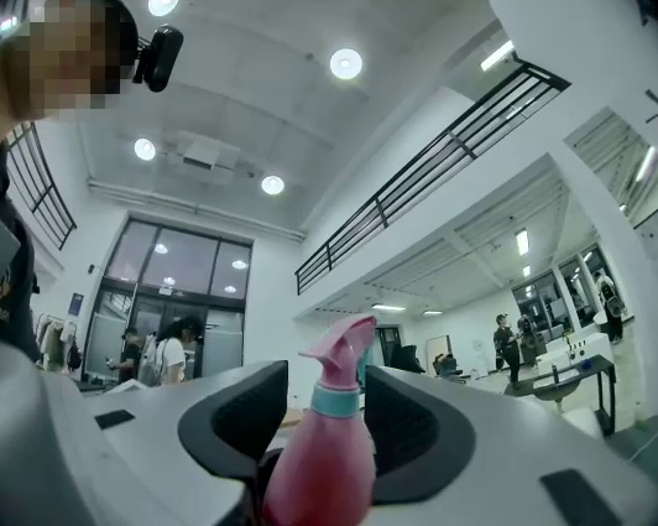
* **spatial distance the surface at (447, 375) to the surface at (191, 168) (centimetres):** 745
* **the surface at (293, 227) or the surface at (191, 168) farther away:** surface at (293, 227)
* **true distance the surface at (250, 261) to the surface at (293, 227) (centimetres):** 163
* **range the surface at (264, 145) to the surface at (374, 230) (centimetres):** 291
* **camera-to-surface at (410, 225) distance (centimetres):** 225
* **measured depth of the surface at (447, 375) (centimetres):** 352
